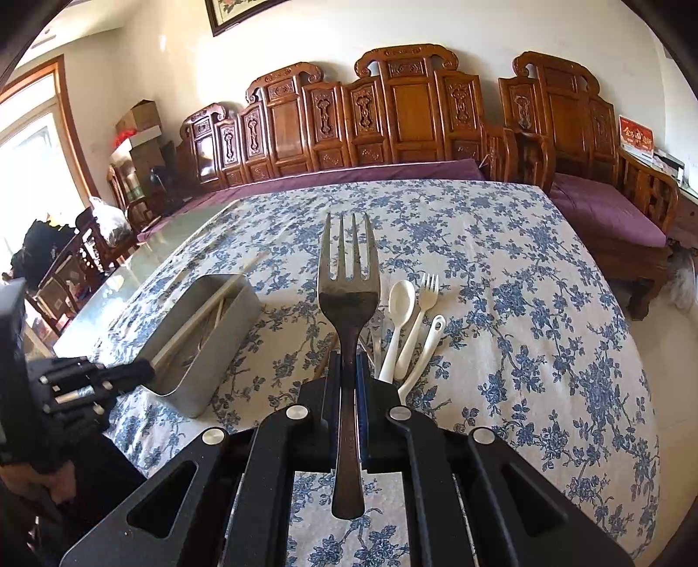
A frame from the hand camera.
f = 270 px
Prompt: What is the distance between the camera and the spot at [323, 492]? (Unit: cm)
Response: 18.5

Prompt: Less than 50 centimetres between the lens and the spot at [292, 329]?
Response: yes

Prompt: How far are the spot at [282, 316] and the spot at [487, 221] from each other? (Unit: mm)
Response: 406

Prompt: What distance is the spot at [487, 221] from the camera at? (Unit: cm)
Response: 45.3

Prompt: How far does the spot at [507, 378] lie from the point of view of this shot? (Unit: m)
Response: 0.229

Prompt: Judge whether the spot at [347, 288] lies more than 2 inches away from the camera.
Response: yes

